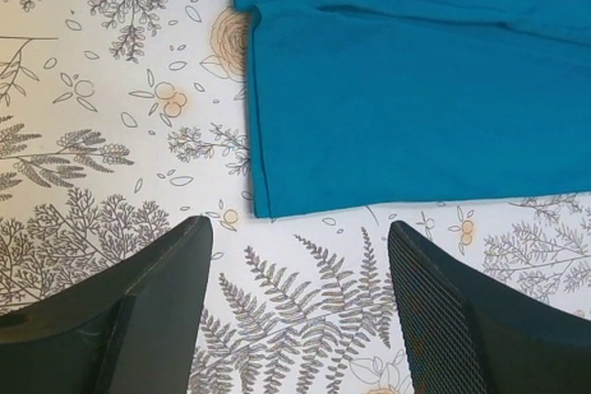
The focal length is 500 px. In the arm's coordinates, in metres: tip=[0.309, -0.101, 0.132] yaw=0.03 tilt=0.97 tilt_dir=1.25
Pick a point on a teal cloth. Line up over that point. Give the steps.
Teal cloth: at (476, 31)
Going straight down, the gripper lands at: (195, 208)
Offset right in the picture ≈ 0.182 m
Offset up in the picture ≈ 0.112 m
Picture right, in the arm's axes = (cos(yaw), sin(yaw)) = (cos(0.03), sin(0.03)) = (1.000, 0.030)
Picture up, in the arm's axes = (-sin(yaw), cos(yaw)) = (-0.030, 1.000)
Move = offset right × picture right + offset up × picture up = 0.182 × (1.000, 0.030) + 0.112 × (-0.030, 1.000) = (0.179, 0.117) m
New position = tip + move = (0.309, -0.101) + (0.179, 0.117) = (0.488, 0.016) m
Length of the move = √(0.179² + 0.117²) = 0.214 m
Lined up before the move (within 0.02 m)? 0.214 ≥ 0.02, so no
